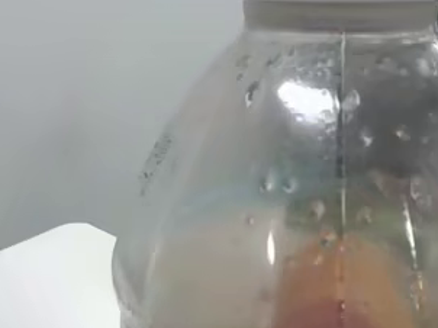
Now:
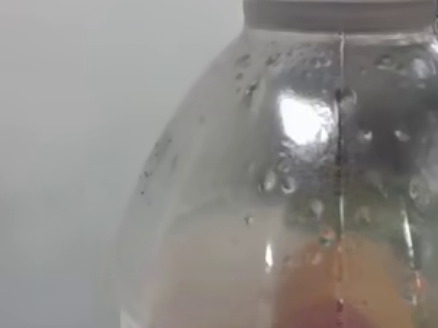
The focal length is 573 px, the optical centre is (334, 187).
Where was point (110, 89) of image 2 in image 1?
[167, 45]
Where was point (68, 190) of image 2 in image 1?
[132, 130]
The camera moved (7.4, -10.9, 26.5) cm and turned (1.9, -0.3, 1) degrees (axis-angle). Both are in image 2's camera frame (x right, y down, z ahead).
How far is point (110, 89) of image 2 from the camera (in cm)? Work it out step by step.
Same point in image 1: (167, 45)
Lens distortion: small
Without the rotation = (167, 45) rotated by (-1.9, 0.3, -1) degrees = (169, 68)
Disparity in x = 169 - 110 = 59 px
Pixels from centre = 169 - 334 = -165 px
Depth = (focal length * move right - pixels from centre * move ahead) / disparity = (573 * 7.4 - (-165) * 26.5) / 59 = (4240.2 - (-4372.5)) / 59 = 8612.7 / 59 = 146.0 cm
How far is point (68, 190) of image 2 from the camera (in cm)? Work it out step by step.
Same point in image 1: (132, 130)
Lens distortion: small
Without the rotation = (132, 130) rotated by (-1.9, 0.3, -1) degrees = (135, 153)
Disparity in x = 135 - 68 = 67 px
Pixels from centre = 135 - 334 = -199 px
Depth = (focal length * move right - pixels from centre * move ahead) / disparity = (573 * 7.4 - (-199) * 26.5) / 67 = (4240.2 - (-5273.5)) / 67 = 9513.7 / 67 = 142.0 cm
